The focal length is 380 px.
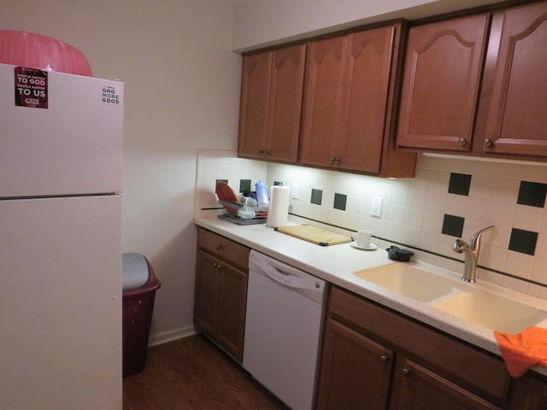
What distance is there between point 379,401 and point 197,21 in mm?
2467

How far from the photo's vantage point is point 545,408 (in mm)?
1136

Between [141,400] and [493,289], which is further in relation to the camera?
[141,400]

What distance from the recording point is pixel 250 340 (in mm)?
2270

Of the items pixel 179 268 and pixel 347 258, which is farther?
pixel 179 268

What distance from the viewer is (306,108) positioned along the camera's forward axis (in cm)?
231

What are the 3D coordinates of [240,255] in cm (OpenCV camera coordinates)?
(-20, 31, 232)

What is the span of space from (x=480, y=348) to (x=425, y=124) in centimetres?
98

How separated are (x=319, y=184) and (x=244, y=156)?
2.00 feet

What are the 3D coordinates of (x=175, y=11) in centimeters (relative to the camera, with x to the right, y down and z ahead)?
(-64, -126, 247)

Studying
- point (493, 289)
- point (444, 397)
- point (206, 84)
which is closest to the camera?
point (444, 397)

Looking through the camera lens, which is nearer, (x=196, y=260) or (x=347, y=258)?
(x=347, y=258)

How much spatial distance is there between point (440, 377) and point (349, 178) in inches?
52.1

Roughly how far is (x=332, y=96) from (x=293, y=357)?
1429mm

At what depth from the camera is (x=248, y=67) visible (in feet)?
9.04

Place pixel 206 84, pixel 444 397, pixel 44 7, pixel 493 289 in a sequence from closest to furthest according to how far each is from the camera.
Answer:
pixel 444 397
pixel 493 289
pixel 44 7
pixel 206 84

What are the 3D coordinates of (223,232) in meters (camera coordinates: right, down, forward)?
(-0.32, 0.18, 2.44)

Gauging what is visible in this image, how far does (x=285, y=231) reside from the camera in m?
2.44

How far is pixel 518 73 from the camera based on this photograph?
1.44 m

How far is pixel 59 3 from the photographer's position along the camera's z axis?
2080 millimetres

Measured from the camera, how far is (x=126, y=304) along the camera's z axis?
216 centimetres

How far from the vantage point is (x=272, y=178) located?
3.04 metres

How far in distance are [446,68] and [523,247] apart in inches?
33.9
